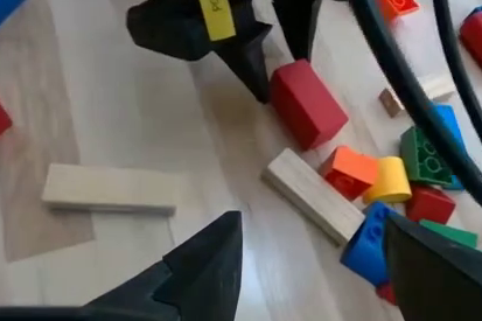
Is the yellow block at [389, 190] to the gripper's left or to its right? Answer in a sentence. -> Aligning the TCP with the yellow block at [389, 190] requires a shift to the right.
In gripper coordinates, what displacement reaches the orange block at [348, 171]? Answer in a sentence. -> The fingertips will meet the orange block at [348, 171] after a gripper-frame move of 36 mm to the right, 41 mm down and 145 mm forward.
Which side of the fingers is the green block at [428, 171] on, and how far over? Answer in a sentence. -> The lateral move that lines the hand up with the green block at [428, 171] is 105 mm to the right.
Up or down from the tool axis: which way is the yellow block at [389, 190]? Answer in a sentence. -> In the gripper's own frame, the vertical direction toward the yellow block at [389, 190] is down.
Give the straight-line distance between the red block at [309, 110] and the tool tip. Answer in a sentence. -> Measured at the fingertips, my distance to the red block at [309, 110] is 177 mm.
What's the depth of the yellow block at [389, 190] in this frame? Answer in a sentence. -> The camera sees the yellow block at [389, 190] at a depth of 276 mm.
